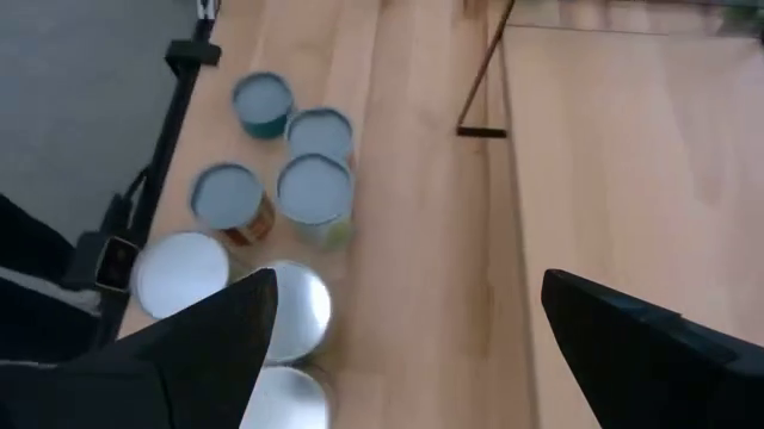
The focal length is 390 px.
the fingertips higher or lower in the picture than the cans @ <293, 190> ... lower
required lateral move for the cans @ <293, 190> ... left
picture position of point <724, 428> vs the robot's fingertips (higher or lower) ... lower
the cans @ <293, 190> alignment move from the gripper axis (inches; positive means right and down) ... -3.2, 1.4
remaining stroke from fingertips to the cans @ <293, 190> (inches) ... 8.2
